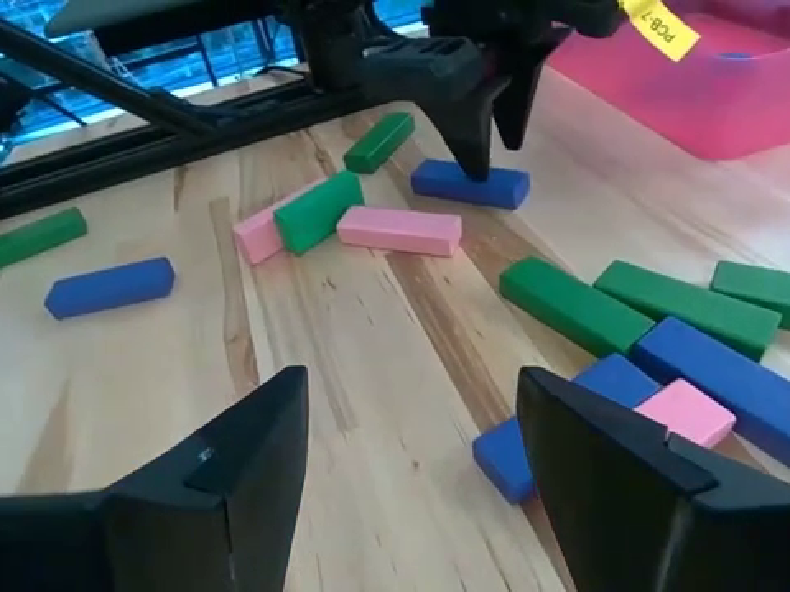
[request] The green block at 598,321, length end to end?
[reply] about 0.072 metres
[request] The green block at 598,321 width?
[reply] about 0.027 metres
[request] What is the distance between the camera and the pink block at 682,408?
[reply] about 0.201 metres
